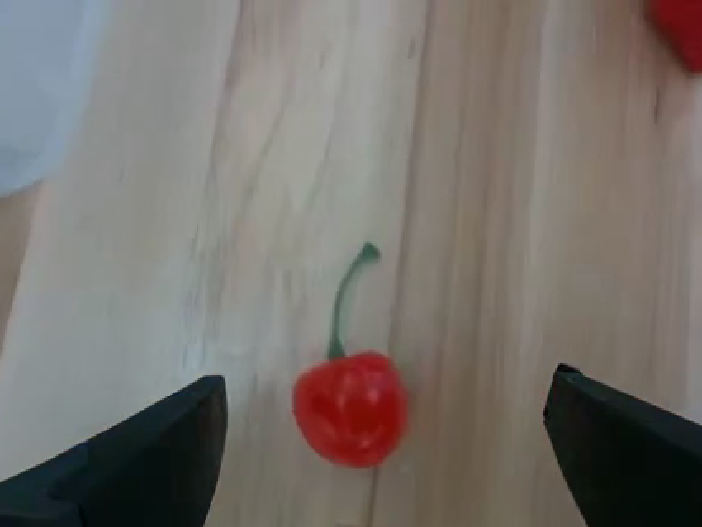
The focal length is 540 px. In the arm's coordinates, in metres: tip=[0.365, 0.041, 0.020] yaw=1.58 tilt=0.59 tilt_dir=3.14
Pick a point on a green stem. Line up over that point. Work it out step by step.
Green stem: pixel (337, 314)
Where the gripper would land: (379, 398)
Offset right in the image ≈ -0.009 m
Offset up in the image ≈ 0.022 m
Image right, in the arm's axes = (cos(yaw), sin(yaw)) = (cos(1.58), sin(1.58)) = (-0.009, 1.000)
Image up, in the arm's axes = (-sin(yaw), cos(yaw)) = (-1.000, -0.009)
Move = offset right · image right + offset up · image up = -0.009 · (-0.009, 1.000) + 0.022 · (-1.000, -0.009) = (-0.022, -0.009) m
Goal = tip + move = (0.365, 0.041) + (-0.022, -0.009) = (0.343, 0.032) m
Distance to move = √((-0.022)² + (-0.009)²) = 0.024 m
Lined up to begin with (within 0.02 m)? 0.024 ≥ 0.02, so no
